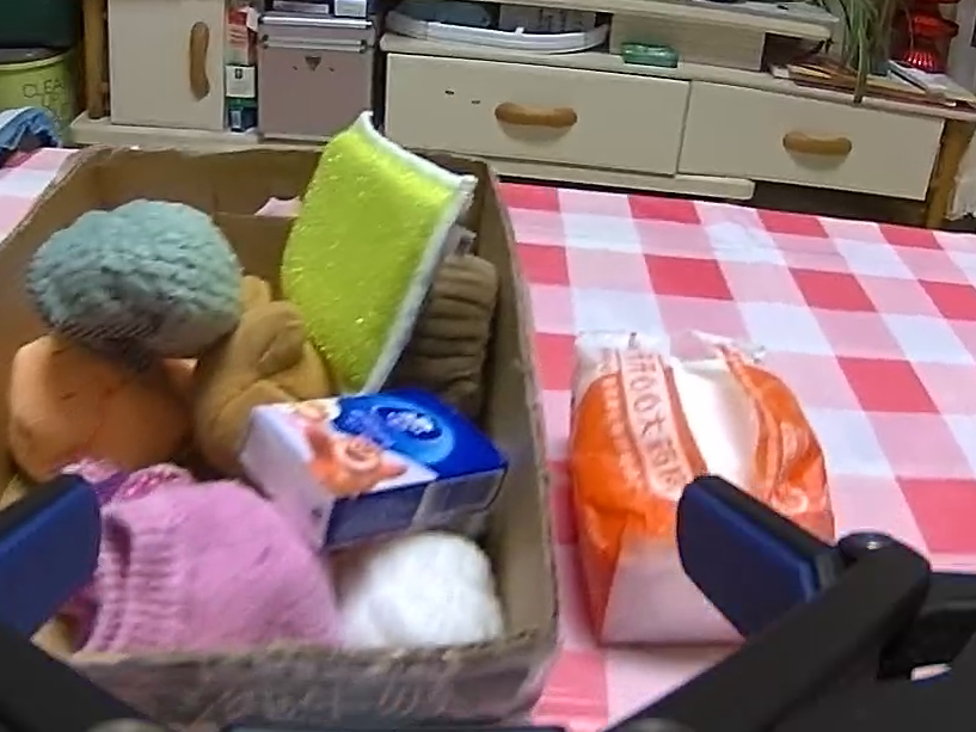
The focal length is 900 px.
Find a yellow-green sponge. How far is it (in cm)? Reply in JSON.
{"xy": [363, 245], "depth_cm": 31.6}
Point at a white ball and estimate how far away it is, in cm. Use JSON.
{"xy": [423, 591], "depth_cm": 23.9}
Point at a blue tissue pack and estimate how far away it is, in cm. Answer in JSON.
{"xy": [387, 454], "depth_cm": 25.1}
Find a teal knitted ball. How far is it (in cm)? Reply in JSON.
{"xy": [133, 281], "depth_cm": 27.5}
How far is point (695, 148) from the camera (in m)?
1.415
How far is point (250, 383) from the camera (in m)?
0.300
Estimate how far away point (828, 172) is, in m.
1.405
